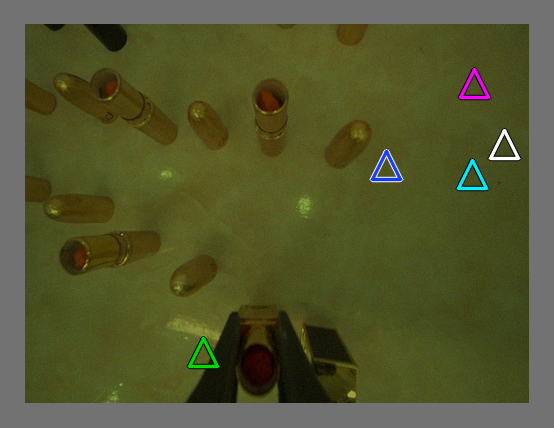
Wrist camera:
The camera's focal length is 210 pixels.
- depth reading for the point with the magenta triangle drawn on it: 15 centimetres
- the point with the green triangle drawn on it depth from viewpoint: 15 centimetres
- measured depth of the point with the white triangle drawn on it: 15 centimetres
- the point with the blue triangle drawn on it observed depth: 15 centimetres
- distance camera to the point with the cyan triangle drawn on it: 15 centimetres
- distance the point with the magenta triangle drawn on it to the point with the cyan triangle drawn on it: 6 centimetres
